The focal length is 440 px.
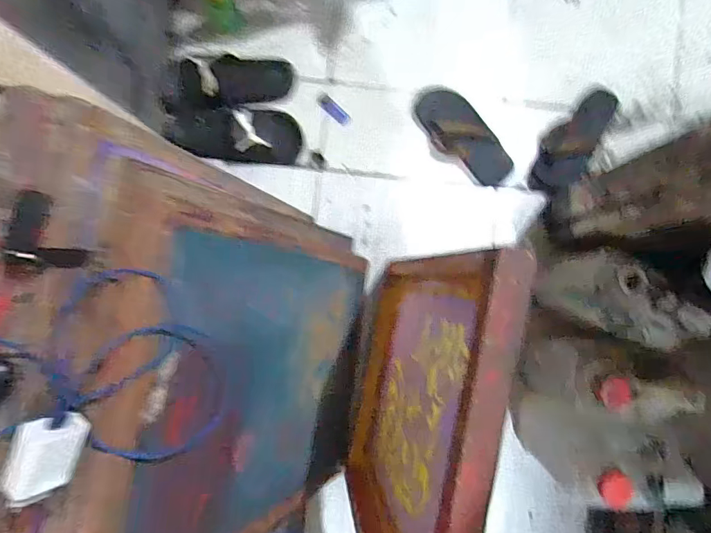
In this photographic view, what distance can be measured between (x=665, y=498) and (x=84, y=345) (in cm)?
77.6

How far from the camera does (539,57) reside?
3.398 feet

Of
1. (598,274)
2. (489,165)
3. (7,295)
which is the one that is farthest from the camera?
(489,165)

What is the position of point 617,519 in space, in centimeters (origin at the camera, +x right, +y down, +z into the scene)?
(51.3, 49.5, 82.3)

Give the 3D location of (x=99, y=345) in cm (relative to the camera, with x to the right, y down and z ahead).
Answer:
(-25.3, 7.8, 44.8)

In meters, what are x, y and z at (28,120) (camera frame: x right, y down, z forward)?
(-0.310, -0.140, 0.435)

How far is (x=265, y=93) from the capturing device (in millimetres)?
971

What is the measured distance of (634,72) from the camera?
1004mm

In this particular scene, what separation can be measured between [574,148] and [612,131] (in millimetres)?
97

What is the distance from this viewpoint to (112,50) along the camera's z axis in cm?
81.3

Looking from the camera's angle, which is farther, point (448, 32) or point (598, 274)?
point (448, 32)

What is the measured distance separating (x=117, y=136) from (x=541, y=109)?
0.870 m

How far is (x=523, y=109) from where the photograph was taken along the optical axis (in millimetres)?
972

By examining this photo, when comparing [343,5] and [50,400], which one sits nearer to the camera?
[50,400]

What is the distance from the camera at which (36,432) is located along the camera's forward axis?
15.70 inches

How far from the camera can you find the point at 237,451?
2.013ft

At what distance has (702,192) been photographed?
0.562 metres

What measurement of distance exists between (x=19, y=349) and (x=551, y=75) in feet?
3.625

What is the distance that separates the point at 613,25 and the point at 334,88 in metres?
0.691

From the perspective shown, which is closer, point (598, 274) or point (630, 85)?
point (598, 274)

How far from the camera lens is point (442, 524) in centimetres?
40.3

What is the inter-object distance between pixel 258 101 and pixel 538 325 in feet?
2.512

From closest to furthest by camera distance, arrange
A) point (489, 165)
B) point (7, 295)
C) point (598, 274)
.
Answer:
1. point (7, 295)
2. point (598, 274)
3. point (489, 165)
